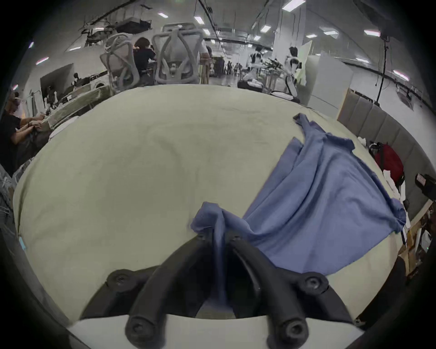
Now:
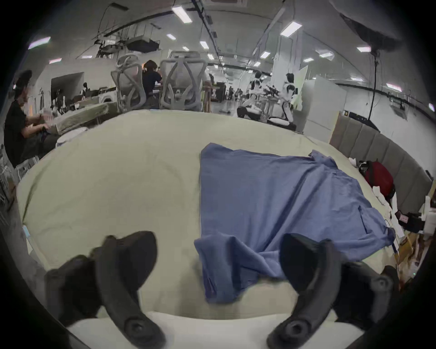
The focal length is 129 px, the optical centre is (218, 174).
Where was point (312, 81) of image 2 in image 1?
[316, 57]
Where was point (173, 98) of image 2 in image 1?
[168, 73]
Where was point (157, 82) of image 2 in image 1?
[150, 60]
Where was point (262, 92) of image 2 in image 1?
[263, 66]
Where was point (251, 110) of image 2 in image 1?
[252, 83]
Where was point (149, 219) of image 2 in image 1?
[134, 215]
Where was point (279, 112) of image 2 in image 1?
[282, 86]
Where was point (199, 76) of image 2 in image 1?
[195, 48]
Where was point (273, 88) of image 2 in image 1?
[276, 61]
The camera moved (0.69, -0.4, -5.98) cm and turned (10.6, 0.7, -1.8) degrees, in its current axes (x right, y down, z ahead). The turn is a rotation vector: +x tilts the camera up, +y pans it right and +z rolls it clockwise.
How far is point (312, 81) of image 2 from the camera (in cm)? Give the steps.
Match in image 1: (316, 57)
Lens distortion: too large to triangulate
Estimated depth ≈ 209.8 cm
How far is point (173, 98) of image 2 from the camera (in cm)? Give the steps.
Match in image 1: (168, 73)
Lens distortion: too large to triangulate
Estimated depth ≈ 115.1 cm
